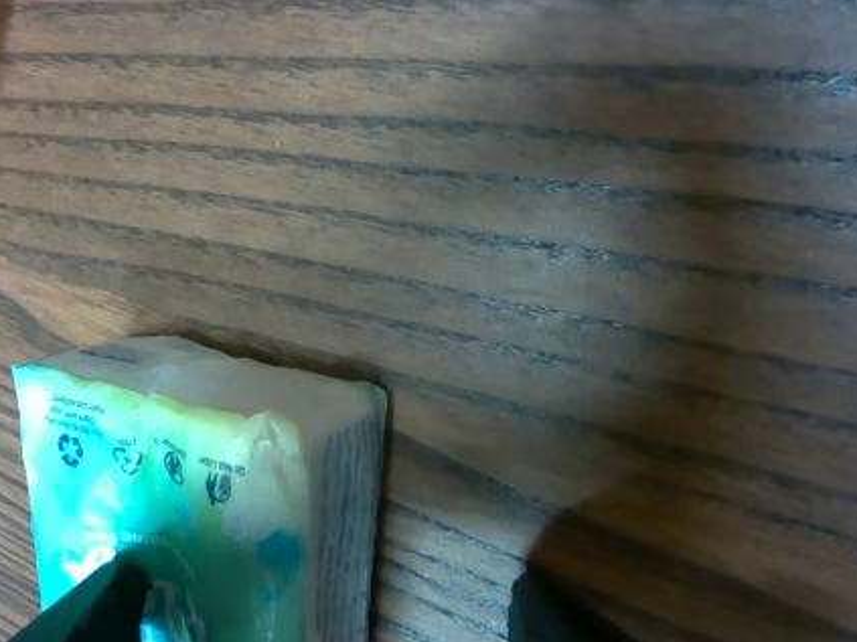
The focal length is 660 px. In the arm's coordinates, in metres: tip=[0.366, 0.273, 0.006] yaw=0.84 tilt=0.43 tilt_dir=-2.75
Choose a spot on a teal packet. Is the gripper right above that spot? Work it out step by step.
Teal packet: pixel (203, 452)
Going straight down, the gripper lands at: (343, 600)
Error right in the image ~ -0.013 m
Error up in the image ~ 0.026 m
Image right, in the arm's axes = (cos(yaw), sin(yaw)) = (cos(0.84), sin(0.84)) = (0.667, 0.745)
Image up, in the arm's axes = (-sin(yaw), cos(yaw)) = (-0.745, 0.667)
Move = error right * image right + error up * image up = -0.013 * (0.667, 0.745) + 0.026 * (-0.745, 0.667) = (-0.028, 0.008) m
New position = tip + move = (0.366, 0.273) + (-0.028, 0.008) = (0.338, 0.281) m
Length of the move = sqrt((-0.028)**2 + 0.008**2) = 0.029 m
Lined up (within 0.02 m)? 0.029 >= 0.02, so no
